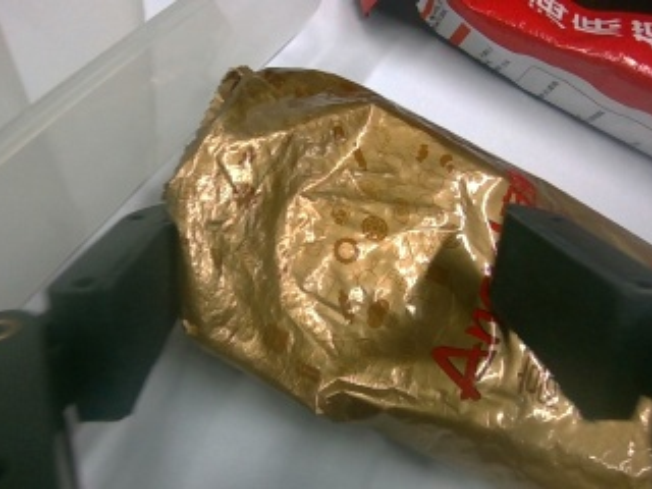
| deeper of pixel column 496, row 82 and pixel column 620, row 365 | Pixel column 496, row 82 |
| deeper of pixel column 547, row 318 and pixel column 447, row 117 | Pixel column 447, row 117 |
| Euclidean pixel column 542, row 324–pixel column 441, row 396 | 2.3 centimetres |
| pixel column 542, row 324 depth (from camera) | 8.1 centimetres |
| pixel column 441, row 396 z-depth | 8.4 centimetres |
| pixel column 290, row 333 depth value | 8.3 centimetres |
